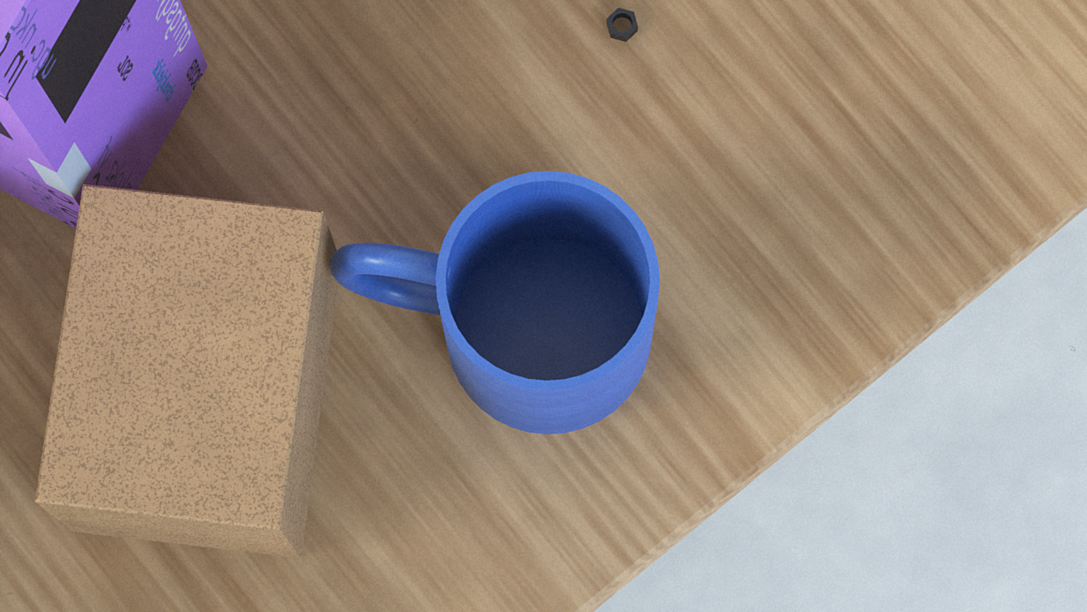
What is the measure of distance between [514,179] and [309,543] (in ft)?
0.49

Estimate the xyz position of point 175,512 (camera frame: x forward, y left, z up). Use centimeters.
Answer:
(89.7, 11.2, -6.3)

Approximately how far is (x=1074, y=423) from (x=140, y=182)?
0.80 m

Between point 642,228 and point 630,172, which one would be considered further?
point 630,172

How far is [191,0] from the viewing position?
3.306 feet

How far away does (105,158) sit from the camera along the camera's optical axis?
93.7cm

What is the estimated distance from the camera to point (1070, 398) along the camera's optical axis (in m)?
1.67

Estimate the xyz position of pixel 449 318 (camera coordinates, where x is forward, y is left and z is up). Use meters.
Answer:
(0.898, 0.029, -0.004)

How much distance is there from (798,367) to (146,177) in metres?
0.23

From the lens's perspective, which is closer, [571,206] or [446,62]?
[571,206]

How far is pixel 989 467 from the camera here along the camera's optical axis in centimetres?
165.7

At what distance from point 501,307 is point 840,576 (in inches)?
27.71

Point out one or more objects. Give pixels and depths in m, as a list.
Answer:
- box [189, 371]: 0.906 m
- mug [530, 297]: 0.982 m

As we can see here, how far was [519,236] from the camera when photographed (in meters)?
0.98

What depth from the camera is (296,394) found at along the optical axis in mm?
904

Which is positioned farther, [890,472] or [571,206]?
[890,472]

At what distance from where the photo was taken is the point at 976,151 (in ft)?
3.27

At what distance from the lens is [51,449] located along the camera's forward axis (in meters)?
0.90
